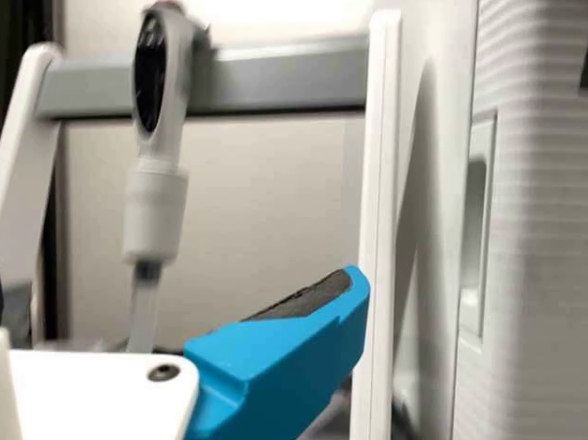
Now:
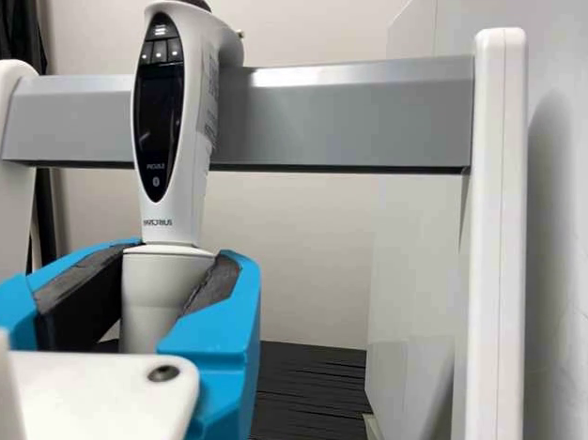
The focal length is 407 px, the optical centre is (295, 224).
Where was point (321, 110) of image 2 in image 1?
[265, 73]
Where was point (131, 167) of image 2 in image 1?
[129, 121]
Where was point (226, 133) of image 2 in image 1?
[198, 91]
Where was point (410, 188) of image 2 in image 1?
[362, 167]
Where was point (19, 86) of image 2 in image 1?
[51, 65]
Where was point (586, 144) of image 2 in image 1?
[441, 89]
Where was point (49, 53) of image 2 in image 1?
hidden
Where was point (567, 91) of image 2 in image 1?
[434, 57]
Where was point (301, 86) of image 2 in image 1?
[251, 57]
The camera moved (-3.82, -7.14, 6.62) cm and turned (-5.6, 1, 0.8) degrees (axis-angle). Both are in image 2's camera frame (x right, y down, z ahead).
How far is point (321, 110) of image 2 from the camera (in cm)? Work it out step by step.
Match in image 1: (265, 73)
Lens distortion: small
Corrected for the turn = (265, 73) rotated by (5.6, -1, -0.8) degrees = (254, 26)
Parallax in y = 26 − 110 = -84 px
Pixels from centre = 26 − 224 = -198 px
Depth = (focal length × move down − pixels from centre × move ahead) / parallax = (407 × (-7.14) − (-198) × 6.62) / (-84) = (-2905.98 − (-1310.76)) / (-84) = -1595.22 / (-84) = 19.0 cm
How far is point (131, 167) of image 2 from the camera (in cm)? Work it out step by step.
Match in image 1: (129, 121)
Lens distortion: small
Corrected for the turn = (129, 121) rotated by (5.6, -1, -0.8) degrees = (114, 79)
Parallax in y = 79 − 167 = -88 px
Pixels from centre = 79 − 224 = -145 px
Depth = (focal length × move down − pixels from centre × move ahead) / parallax = (407 × (-7.14) − (-145) × 6.62) / (-88) = (-2905.98 − (-959.9)) / (-88) = -1946.08 / (-88) = 22.1 cm
